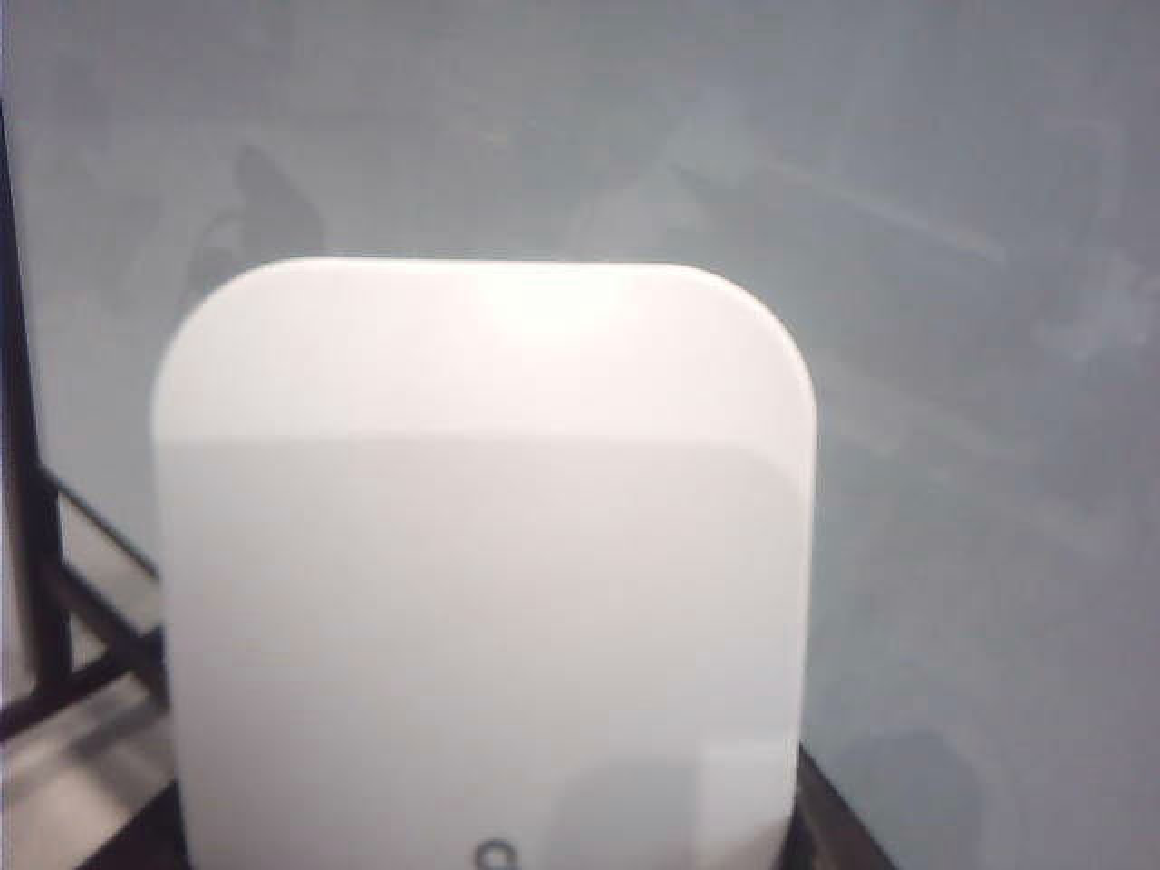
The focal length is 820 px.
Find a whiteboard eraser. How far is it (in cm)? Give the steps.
Location: (486, 564)
Edge pixels: (160, 563), (811, 563)
Size in the image = 811 - 160 = 651 px
Physical size ≈ 5.9 cm
Distance = focal length * physical size / size in the image = 820 * 5.9 / 651 = 7.4 cm
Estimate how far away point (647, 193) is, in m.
0.359
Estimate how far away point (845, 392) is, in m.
0.335
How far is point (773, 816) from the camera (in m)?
0.078
